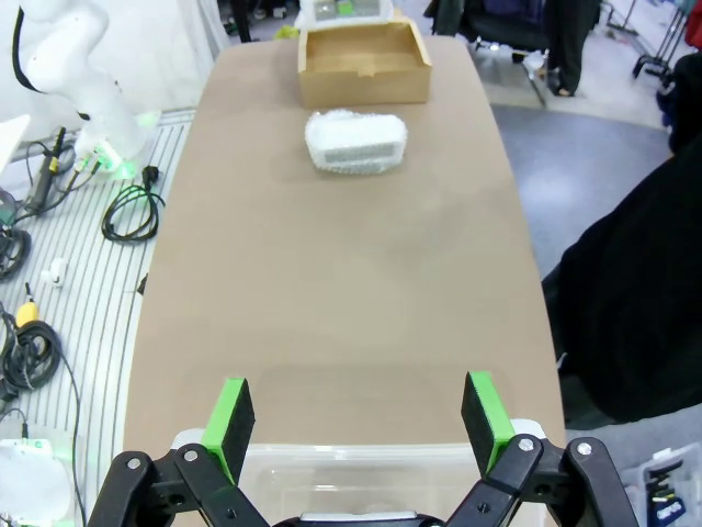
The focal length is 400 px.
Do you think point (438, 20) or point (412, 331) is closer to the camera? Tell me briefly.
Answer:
Between point (438, 20) and point (412, 331), the one more in the foreground is point (412, 331).
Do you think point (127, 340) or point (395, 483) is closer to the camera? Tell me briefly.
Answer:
Between point (127, 340) and point (395, 483), the one more in the foreground is point (395, 483).
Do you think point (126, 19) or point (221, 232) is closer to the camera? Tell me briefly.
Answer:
Between point (126, 19) and point (221, 232), the one more in the foreground is point (221, 232).
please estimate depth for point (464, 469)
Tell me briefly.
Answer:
The distance between the lens and point (464, 469) is 43.5 centimetres.
